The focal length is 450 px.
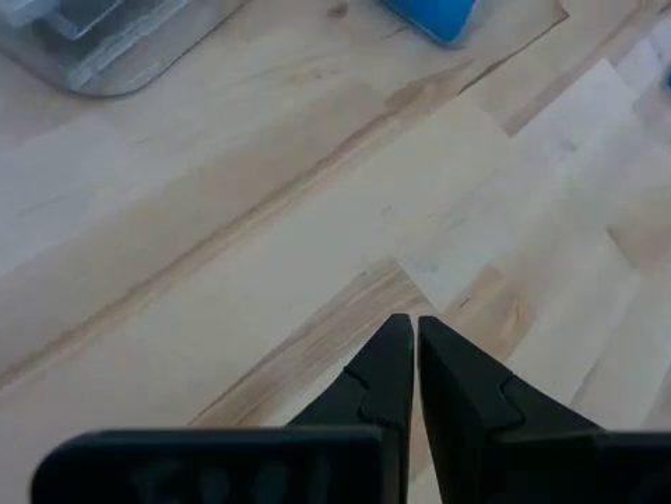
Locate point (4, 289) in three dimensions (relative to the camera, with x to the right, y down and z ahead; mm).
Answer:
(-122, 14, 178)

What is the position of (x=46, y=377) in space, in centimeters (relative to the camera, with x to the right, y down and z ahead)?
(-10.4, 4.6, 17.3)

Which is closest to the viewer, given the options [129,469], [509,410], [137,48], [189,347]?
[129,469]

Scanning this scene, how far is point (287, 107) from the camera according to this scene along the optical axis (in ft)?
0.802

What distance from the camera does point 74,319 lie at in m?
0.181

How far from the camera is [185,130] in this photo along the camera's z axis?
222mm

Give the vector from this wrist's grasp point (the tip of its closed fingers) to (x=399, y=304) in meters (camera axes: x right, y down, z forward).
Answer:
(0.013, 0.006, 0.119)

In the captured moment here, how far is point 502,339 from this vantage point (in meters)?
0.240

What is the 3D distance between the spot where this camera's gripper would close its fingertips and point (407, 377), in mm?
37

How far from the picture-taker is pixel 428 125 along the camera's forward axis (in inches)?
10.73

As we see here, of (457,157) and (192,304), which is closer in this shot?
(192,304)

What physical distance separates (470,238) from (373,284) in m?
0.069

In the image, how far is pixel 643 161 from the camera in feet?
1.092

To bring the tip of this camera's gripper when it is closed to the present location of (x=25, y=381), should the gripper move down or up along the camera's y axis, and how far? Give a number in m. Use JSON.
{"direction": "down", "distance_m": 0.026}

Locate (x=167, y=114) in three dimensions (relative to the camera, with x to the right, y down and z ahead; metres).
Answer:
(-0.079, -0.065, 0.221)

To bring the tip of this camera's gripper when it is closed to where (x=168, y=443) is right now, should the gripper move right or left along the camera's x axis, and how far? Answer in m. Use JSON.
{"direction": "left", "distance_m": 0.033}

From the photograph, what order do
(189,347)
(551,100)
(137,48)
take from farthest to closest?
1. (551,100)
2. (137,48)
3. (189,347)

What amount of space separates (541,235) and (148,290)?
8.74 inches

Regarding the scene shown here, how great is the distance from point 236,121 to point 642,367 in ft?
0.915

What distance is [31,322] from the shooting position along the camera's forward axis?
0.177 m

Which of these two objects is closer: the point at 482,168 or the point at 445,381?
the point at 445,381

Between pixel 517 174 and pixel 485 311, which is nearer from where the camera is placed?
pixel 485 311

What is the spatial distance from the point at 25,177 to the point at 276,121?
0.111 meters

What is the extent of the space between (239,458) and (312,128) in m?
0.226

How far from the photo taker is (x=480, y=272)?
0.818 feet

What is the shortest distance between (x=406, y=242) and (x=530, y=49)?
0.206m

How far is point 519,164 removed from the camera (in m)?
0.287
